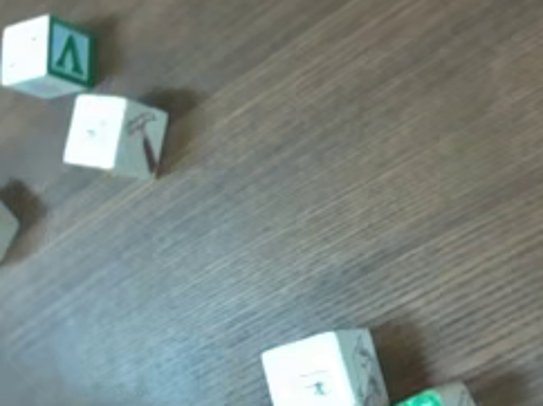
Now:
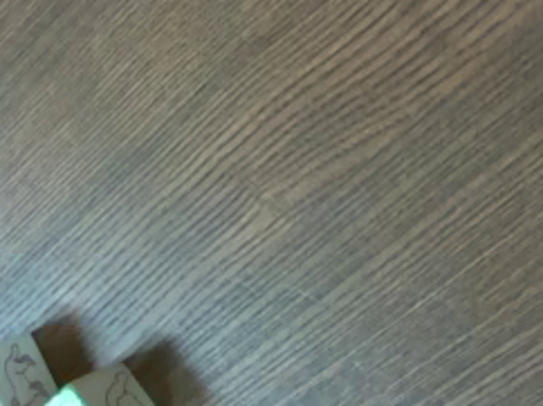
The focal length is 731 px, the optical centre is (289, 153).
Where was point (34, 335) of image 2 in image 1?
[372, 332]
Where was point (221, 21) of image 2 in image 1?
out of view
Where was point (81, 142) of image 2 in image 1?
[461, 158]
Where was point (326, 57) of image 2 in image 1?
out of view
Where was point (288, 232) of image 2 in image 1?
out of view
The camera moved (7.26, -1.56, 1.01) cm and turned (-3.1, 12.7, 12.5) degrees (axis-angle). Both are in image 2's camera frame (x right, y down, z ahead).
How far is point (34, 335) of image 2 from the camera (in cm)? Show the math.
In image 1: (372, 332)
Lens distortion: small
Without the rotation = (372, 332) rotated by (3.1, -12.7, -12.5) degrees = (243, 286)
Disparity in x = 243 − 34 = 209 px
Pixels from centre = 243 − 289 = -46 px
Depth = (focal length × move right − pixels from centre × move ahead) ÷ disparity = (731 × 7.26 − (-46) × 1.01) ÷ 209 = (5307.06 − (-46.46)) ÷ 209 = 5353.52 ÷ 209 = 25.6 cm
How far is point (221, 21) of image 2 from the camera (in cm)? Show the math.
In image 1: out of view, so can't triangulate
Estimated depth ≈ 23.8 cm
